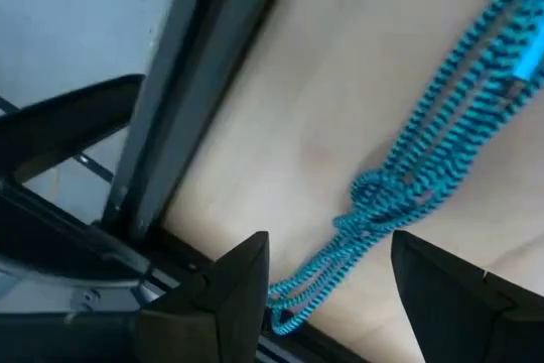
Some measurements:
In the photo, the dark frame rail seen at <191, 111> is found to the left of the gripper.
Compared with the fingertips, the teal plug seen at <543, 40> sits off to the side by 5 centimeters right.
